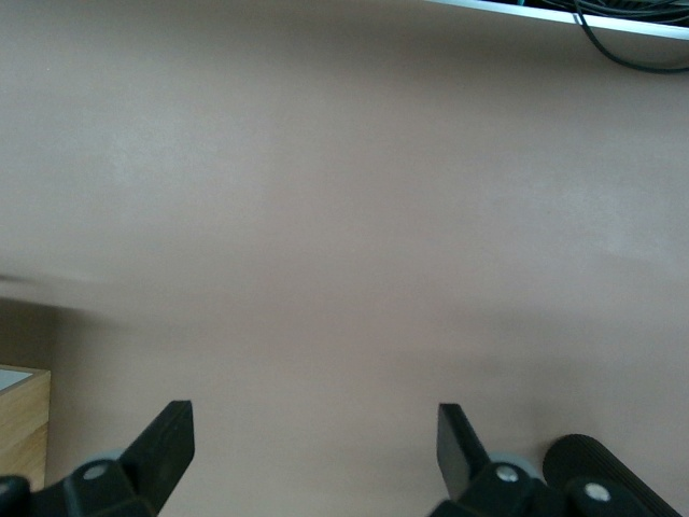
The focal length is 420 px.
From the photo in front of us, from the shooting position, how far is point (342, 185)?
1.814 feet

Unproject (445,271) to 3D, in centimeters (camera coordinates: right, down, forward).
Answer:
(13.3, 1.6, 56.5)

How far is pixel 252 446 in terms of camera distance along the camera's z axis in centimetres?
58.8

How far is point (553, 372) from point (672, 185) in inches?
11.71

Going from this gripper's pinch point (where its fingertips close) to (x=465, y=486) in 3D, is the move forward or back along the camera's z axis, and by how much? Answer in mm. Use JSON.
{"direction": "back", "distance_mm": 51}

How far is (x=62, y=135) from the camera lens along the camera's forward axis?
54.4 cm

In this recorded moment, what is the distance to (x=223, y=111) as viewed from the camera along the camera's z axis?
1.779 feet

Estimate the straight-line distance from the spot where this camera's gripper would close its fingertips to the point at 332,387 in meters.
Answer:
0.433

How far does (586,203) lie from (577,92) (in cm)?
14.6

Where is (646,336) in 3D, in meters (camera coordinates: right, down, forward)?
(0.418, 0.107, 0.576)

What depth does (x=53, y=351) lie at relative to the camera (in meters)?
0.573

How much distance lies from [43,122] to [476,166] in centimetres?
57.3

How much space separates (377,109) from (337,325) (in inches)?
11.54

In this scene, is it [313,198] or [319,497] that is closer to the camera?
[313,198]

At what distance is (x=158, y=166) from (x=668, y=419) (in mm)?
790

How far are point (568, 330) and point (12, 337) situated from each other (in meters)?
0.771

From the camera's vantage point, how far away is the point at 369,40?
0.534 m

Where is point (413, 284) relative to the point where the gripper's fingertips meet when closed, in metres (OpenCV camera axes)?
(0.101, -0.026, 0.403)

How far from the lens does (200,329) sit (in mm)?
571

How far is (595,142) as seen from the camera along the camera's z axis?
54.9cm

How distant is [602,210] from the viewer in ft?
1.830

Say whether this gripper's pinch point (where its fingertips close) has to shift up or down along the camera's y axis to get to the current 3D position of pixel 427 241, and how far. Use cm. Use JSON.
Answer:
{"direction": "up", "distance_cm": 8.4}

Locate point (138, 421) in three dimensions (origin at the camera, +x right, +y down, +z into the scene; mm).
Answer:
(-295, 228, 584)
